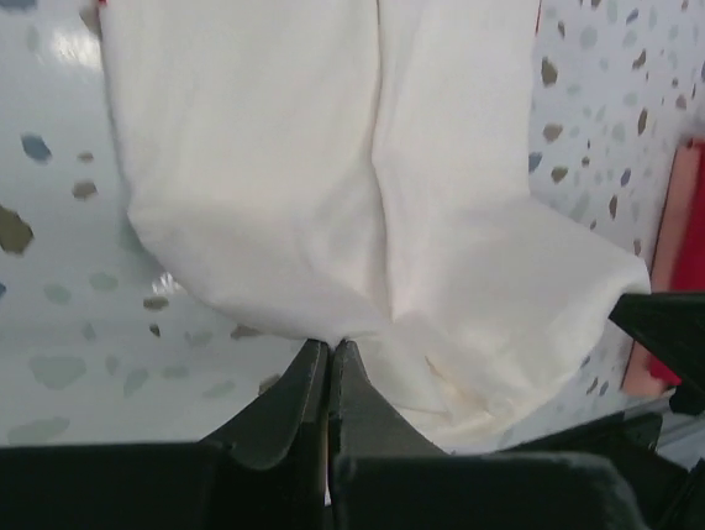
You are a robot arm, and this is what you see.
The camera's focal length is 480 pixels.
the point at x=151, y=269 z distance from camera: 20 centimetres.
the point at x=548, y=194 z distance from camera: 34 centimetres.
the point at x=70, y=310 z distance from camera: 19 centimetres.
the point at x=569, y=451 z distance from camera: 42 centimetres.
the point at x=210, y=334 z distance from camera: 22 centimetres.
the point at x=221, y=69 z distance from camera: 20 centimetres.
